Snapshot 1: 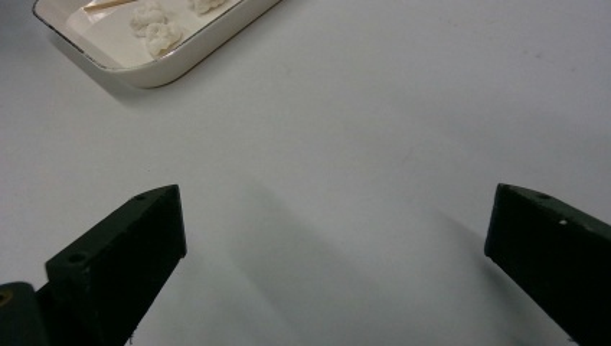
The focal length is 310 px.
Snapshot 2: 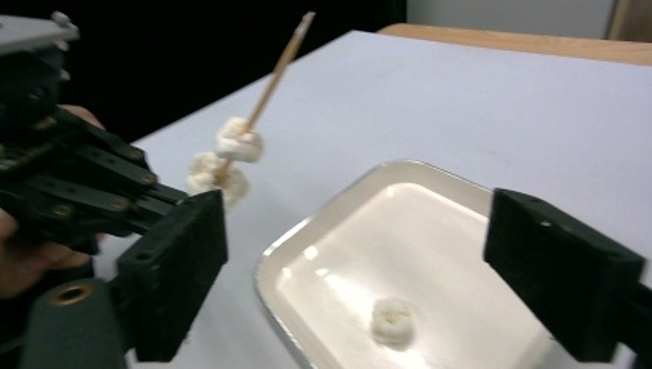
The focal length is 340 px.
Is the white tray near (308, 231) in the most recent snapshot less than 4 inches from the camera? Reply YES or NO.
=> NO
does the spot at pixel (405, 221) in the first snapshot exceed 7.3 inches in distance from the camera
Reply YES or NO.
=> NO
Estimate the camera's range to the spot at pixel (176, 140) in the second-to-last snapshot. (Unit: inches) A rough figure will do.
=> Estimated at 6 inches.
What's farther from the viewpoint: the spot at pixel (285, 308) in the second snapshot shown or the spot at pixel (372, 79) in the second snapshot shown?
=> The spot at pixel (372, 79) in the second snapshot shown is deeper.
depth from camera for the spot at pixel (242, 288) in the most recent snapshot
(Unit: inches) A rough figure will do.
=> The camera is 9 inches from the spot at pixel (242, 288) in the most recent snapshot.
